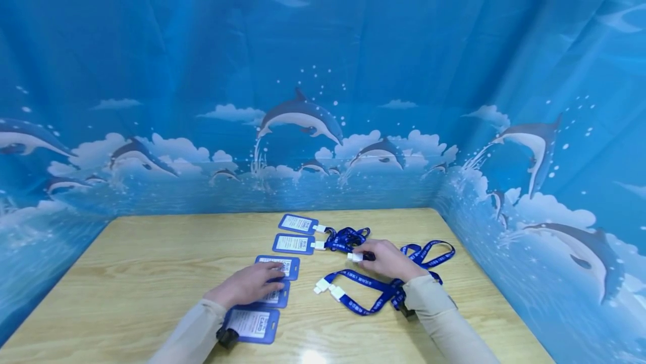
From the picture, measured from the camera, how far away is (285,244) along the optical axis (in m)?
0.651

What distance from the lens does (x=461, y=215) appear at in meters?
0.693

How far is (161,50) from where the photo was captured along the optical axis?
41.6cm

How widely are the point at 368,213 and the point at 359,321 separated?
36.3cm

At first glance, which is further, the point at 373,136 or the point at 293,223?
the point at 293,223

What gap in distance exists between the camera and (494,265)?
1.920ft

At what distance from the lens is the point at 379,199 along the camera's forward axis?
0.765m

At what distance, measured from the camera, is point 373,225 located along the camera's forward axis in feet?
2.414

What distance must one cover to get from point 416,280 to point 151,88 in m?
0.649

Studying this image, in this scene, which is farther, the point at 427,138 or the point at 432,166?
the point at 432,166

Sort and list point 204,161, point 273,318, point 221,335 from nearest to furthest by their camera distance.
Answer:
point 221,335 < point 273,318 < point 204,161

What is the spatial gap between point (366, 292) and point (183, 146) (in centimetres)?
55.6

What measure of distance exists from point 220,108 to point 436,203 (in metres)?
0.721

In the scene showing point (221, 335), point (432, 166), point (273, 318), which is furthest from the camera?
point (432, 166)

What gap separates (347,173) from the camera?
0.656m

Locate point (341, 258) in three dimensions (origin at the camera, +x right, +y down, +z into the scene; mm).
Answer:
(45, 221, 626)

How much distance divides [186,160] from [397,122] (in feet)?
1.668

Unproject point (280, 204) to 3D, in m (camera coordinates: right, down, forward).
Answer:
(-0.131, 0.073, 0.726)

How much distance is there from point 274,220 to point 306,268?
0.659ft

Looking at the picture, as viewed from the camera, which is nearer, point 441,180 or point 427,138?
point 427,138

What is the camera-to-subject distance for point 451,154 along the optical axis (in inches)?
26.09

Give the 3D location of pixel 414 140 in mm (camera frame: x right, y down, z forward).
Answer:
(229, -118, 606)

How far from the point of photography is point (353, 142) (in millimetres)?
586
